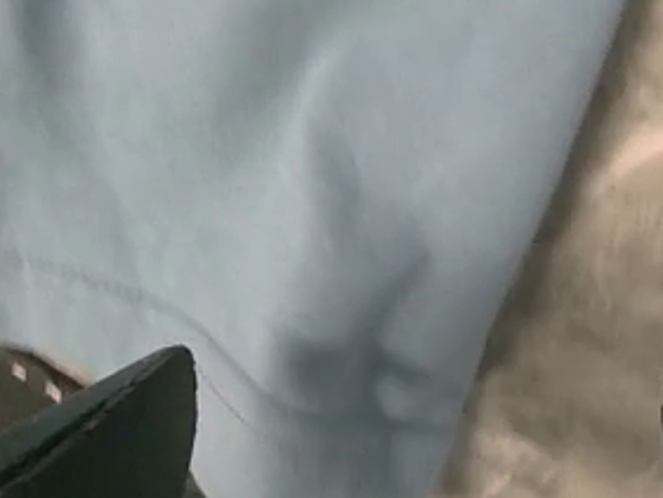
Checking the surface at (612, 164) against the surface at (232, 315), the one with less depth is the surface at (612, 164).
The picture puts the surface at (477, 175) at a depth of 16.0 cm.
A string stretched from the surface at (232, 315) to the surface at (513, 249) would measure 6.2 cm.
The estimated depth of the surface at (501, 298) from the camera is 16.5 cm.
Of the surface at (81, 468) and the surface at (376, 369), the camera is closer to the surface at (81, 468).
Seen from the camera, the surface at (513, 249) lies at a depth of 16.1 cm.
